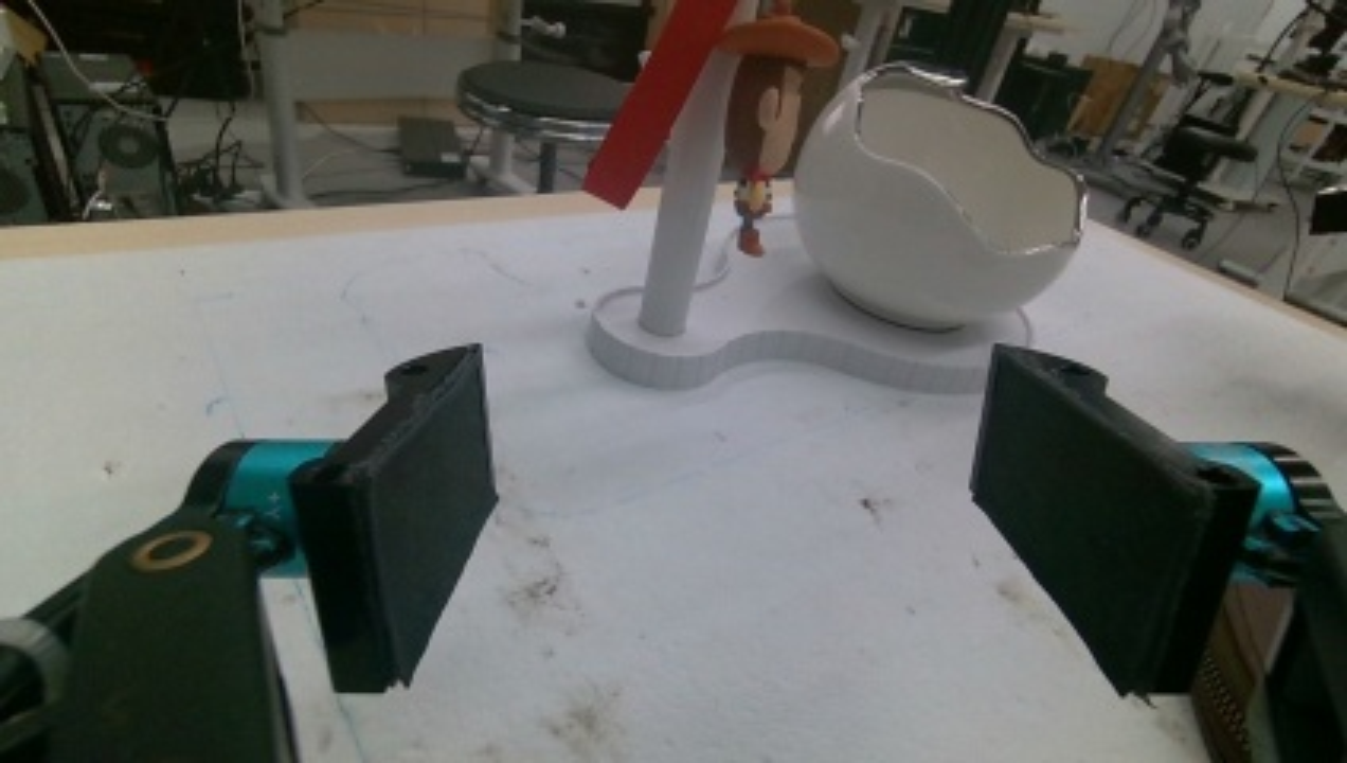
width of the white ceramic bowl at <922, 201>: 12.5cm
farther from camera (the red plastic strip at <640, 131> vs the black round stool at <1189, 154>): the black round stool
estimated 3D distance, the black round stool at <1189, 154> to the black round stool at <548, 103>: 370.0cm
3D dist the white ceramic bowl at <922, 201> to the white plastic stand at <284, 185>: 170.8cm
